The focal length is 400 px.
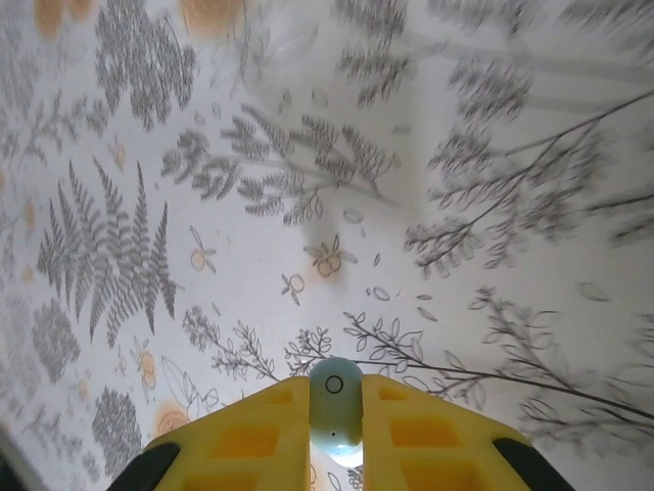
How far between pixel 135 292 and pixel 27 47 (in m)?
0.18

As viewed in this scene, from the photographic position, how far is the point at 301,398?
0.08m

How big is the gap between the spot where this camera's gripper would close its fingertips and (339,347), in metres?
0.03

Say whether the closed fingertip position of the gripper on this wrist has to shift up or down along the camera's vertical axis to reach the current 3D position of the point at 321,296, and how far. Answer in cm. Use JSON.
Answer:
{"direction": "up", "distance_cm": 2.0}

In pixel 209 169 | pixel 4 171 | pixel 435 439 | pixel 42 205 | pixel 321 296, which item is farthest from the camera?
pixel 4 171

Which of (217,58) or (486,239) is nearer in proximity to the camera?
(486,239)

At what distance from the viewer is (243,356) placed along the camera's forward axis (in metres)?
0.15

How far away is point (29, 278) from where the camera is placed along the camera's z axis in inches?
10.77

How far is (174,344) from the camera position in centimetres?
17.5

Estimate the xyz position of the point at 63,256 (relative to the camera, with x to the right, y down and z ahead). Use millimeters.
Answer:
(-159, 7, 237)

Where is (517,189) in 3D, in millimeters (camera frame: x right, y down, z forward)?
(42, -12, 90)

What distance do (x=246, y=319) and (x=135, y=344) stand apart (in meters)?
0.08

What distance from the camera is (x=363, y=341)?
0.12 m

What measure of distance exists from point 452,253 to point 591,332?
3.4 centimetres

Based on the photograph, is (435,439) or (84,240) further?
(84,240)

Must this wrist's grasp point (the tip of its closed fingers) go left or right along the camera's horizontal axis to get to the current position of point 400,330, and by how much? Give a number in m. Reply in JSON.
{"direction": "right", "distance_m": 0.018}

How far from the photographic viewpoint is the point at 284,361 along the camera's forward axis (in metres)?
0.14

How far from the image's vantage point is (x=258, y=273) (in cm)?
14.1

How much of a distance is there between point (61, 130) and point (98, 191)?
0.06m

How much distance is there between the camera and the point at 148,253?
18.1 cm

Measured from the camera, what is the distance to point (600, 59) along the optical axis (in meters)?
0.08

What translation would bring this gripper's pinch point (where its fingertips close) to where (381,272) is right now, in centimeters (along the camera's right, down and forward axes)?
(1.3, -2.8, 1.8)

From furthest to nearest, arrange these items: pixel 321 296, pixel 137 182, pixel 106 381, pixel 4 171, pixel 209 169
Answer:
pixel 4 171, pixel 106 381, pixel 137 182, pixel 209 169, pixel 321 296

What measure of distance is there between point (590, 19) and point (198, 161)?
0.13m

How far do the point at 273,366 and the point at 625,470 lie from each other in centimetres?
10.0

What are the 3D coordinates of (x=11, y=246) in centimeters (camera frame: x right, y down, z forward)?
(-23.4, 0.1, 28.9)

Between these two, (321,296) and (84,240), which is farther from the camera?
(84,240)
